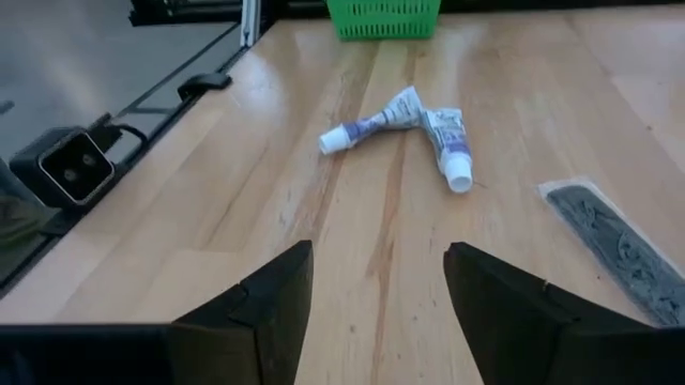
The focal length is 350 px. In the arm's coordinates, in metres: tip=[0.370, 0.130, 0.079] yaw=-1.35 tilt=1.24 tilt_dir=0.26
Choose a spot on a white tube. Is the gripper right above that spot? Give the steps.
White tube: pixel (398, 117)
Spot straight below the gripper: (386, 366)
Gap right in the picture ≈ 0.028 m
Gap up in the picture ≈ 0.187 m
Picture right, in the arm's axes = (cos(yaw), sin(yaw)) = (cos(-1.35), sin(-1.35)) = (0.219, -0.976)
Picture up, in the arm's axes = (-sin(yaw), cos(yaw)) = (0.976, 0.219)
Move = gap right × picture right + gap up × picture up = 0.028 × (0.219, -0.976) + 0.187 × (0.976, 0.219) = (0.189, 0.014) m
New position = tip + move = (0.370, 0.130) + (0.189, 0.014) = (0.559, 0.144) m
Distance to move = √(0.189² + 0.014²) = 0.190 m
Lined up (within 0.02 m)? 0.190 ≥ 0.02, so no
